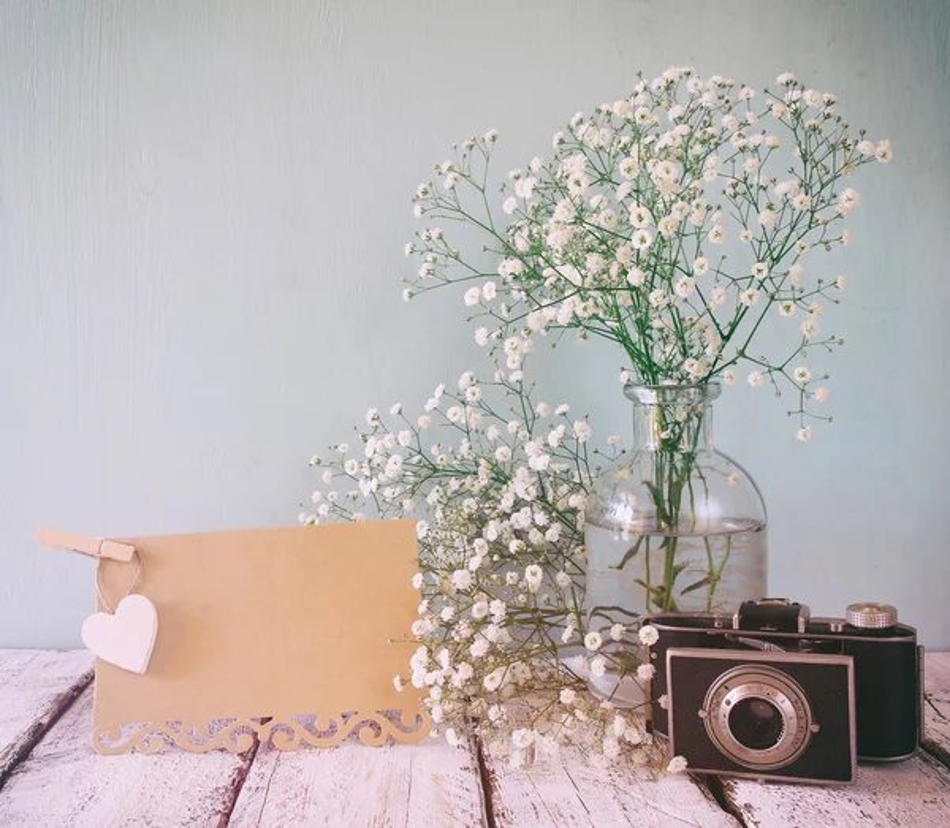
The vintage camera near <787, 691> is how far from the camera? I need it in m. The vintage camera near <787, 691> has a depth from the camera of 0.615 m.
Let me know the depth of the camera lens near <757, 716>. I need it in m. The camera lens near <757, 716> appears at a camera distance of 0.622 m.
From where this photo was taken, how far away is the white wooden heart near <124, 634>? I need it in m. The white wooden heart near <124, 634> has a depth from the camera of 0.670 m.
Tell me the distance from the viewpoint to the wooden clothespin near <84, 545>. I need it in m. The camera sees the wooden clothespin near <84, 545> at a depth of 0.672 m.
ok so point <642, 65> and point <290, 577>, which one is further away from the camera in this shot Comparing how far point <642, 65> and point <290, 577> are from the camera, the farther is point <642, 65>.
